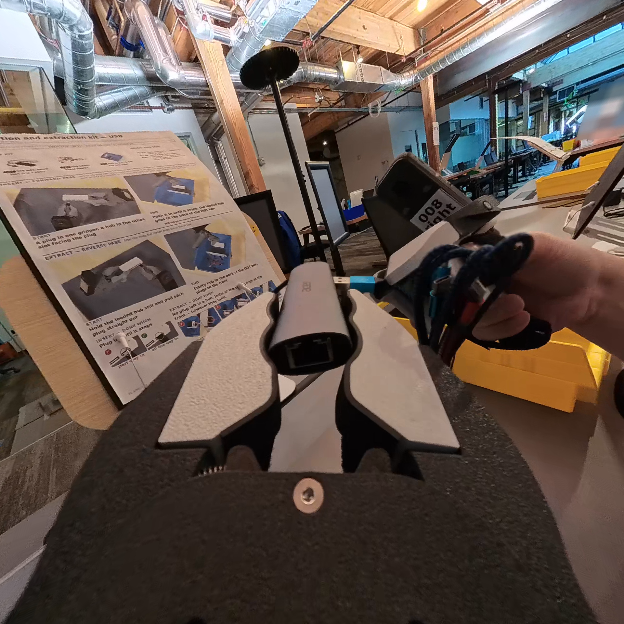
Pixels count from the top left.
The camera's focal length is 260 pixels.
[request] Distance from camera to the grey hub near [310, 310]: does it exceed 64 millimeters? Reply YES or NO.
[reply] YES
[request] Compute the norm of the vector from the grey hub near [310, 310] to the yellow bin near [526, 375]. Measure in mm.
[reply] 351 millimeters
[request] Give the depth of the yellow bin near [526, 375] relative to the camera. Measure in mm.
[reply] 321 millimeters
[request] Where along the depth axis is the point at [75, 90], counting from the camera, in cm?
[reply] 223.2 centimeters
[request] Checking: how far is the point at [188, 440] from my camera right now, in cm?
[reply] 6.2 centimeters
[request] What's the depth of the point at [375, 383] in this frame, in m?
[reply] 0.078 meters
